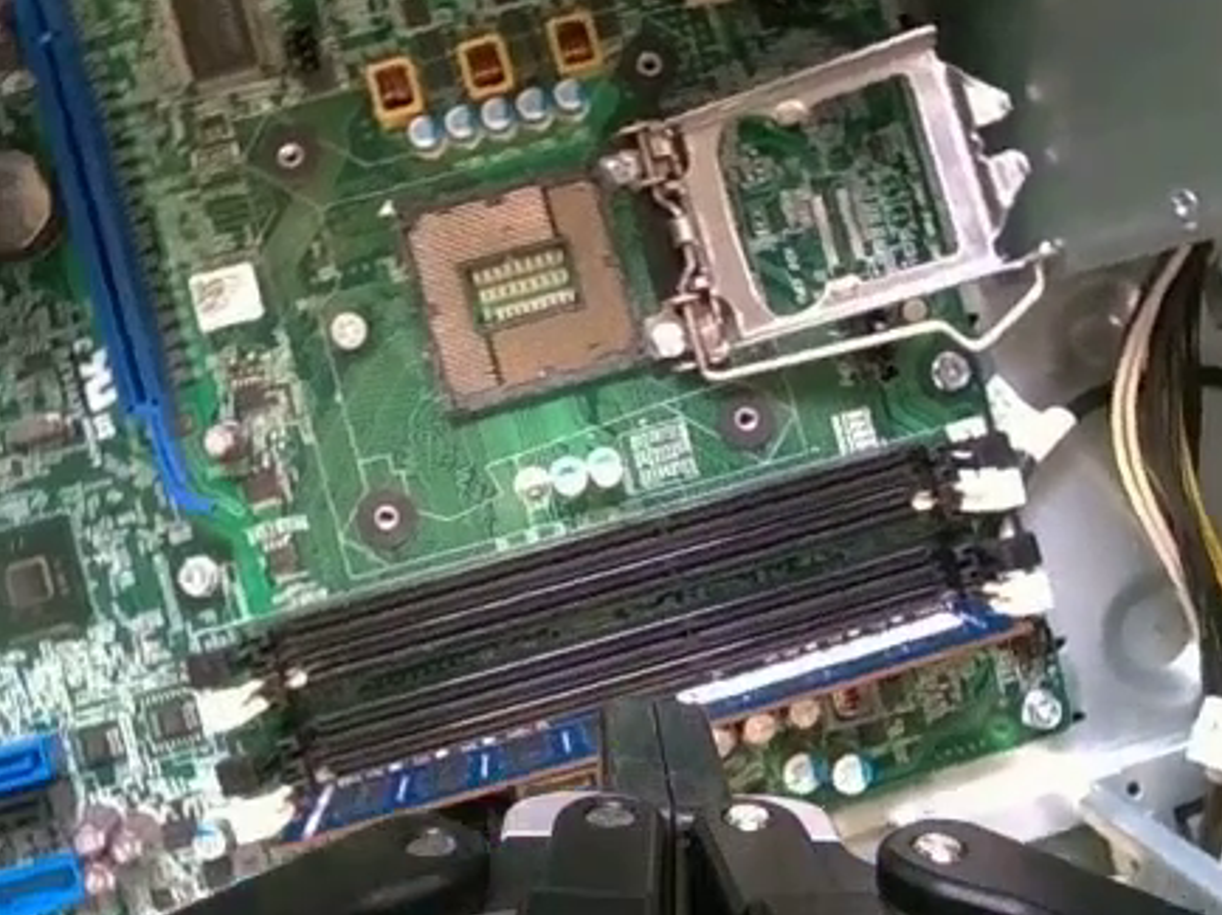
In this image, is the processor socket at column 505, row 280 narrower than 0.8 inches?
No.
What's the spatial distance between the processor socket at column 505, row 280 and the green motherboard at column 325, row 412? Write numbers in words.
Two inches.
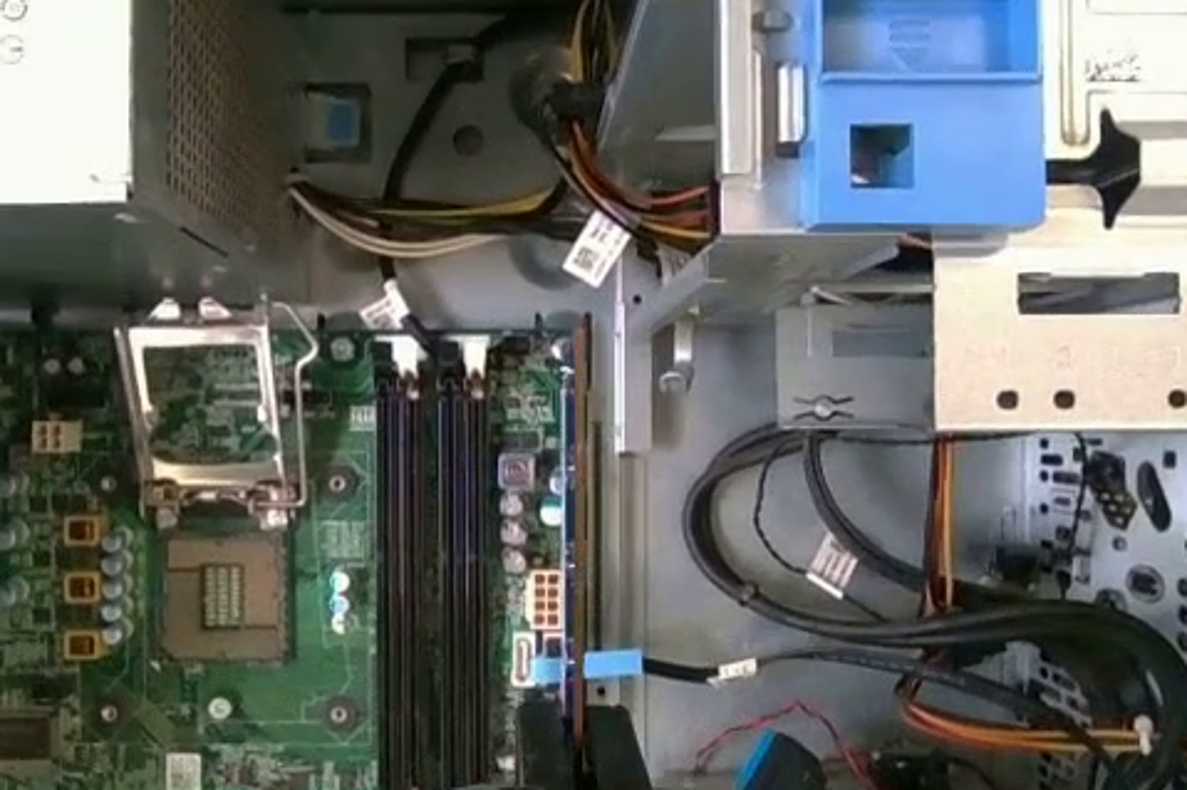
What's the spatial distance between the processor socket at column 214, row 573 and the ram at column 578, row 546? Write numbers in words.
Five inches.
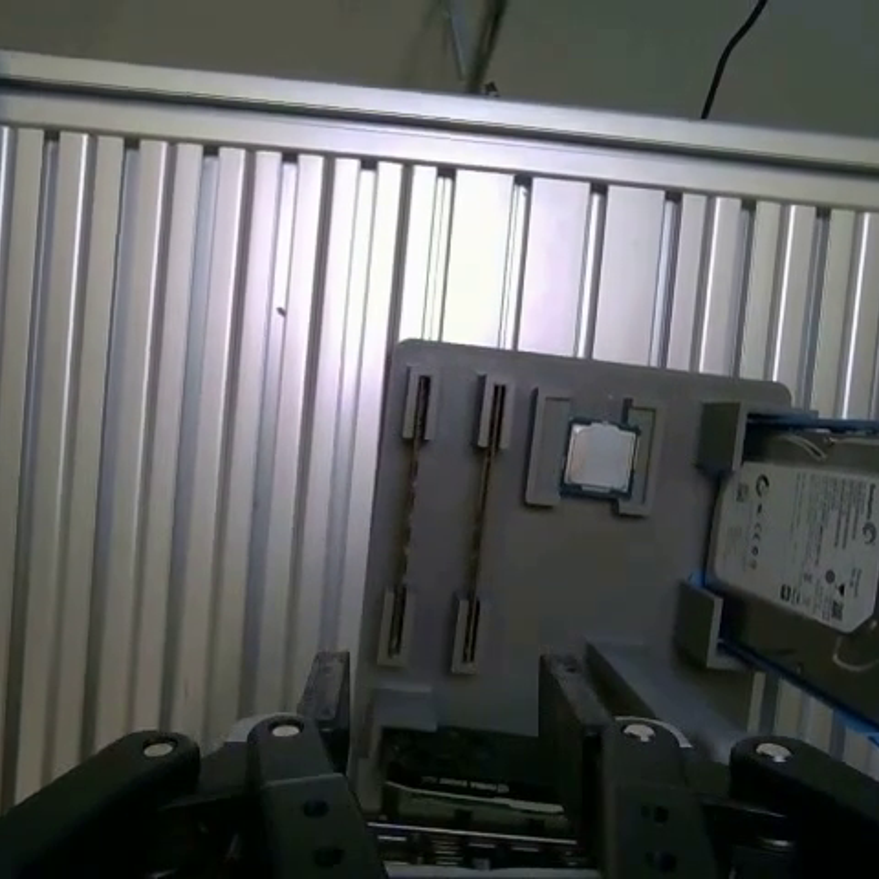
What's the spatial distance between the ram at column 482, row 530 and the square silver processor chip at column 597, row 458? Write numbers in words.
Three inches.
